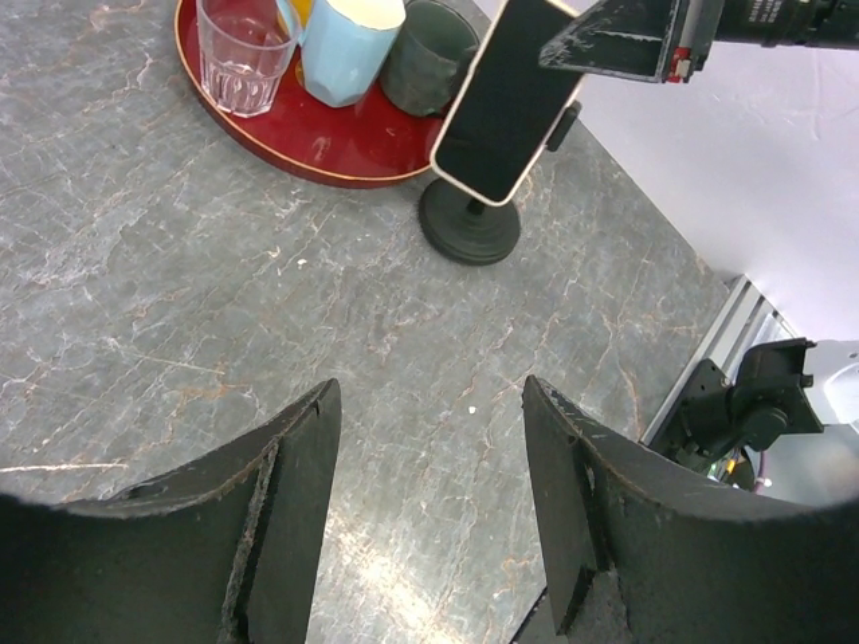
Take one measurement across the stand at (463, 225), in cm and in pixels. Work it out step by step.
True size: about 11.2 cm
Edge pixels: (419, 211), (516, 243)
Size in pixels = sqrt((516 - 419)^2 + (243 - 211)^2) = 102 px
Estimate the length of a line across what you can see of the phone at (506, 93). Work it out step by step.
True size: about 7.4 cm
Edge pixels: (468, 73), (557, 121)
Size in pixels = sqrt((557 - 468)^2 + (121 - 73)^2) = 101 px
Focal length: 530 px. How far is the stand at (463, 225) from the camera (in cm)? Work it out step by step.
Distance = focal length * true size / size in pixels = 530 * 11.2 / 102 = 58.2 cm
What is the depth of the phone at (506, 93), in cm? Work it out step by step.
Distance = focal length * true size / size in pixels = 530 * 7.4 / 101 = 38.8 cm
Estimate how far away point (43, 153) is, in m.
0.408
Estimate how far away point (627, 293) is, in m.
0.646
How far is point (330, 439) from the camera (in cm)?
13.4
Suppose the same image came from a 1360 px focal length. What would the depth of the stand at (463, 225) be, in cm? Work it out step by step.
Distance = focal length * true size / size in pixels = 1360 * 11.2 / 102 = 149.3 cm
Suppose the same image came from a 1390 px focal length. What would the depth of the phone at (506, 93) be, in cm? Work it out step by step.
Distance = focal length * true size / size in pixels = 1390 * 7.4 / 101 = 101.8 cm
